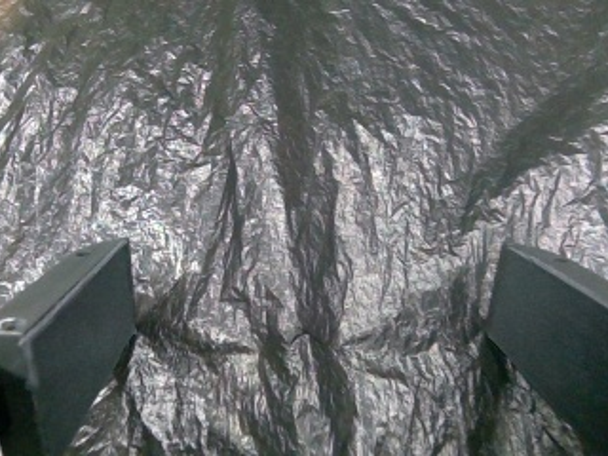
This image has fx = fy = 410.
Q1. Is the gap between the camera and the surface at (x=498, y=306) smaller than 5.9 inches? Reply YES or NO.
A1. YES

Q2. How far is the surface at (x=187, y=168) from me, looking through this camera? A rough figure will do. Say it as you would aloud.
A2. five inches

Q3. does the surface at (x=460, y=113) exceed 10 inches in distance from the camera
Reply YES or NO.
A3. NO

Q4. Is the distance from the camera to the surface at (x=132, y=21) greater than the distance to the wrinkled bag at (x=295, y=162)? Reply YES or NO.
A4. YES

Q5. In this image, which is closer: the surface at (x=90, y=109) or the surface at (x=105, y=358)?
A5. the surface at (x=105, y=358)

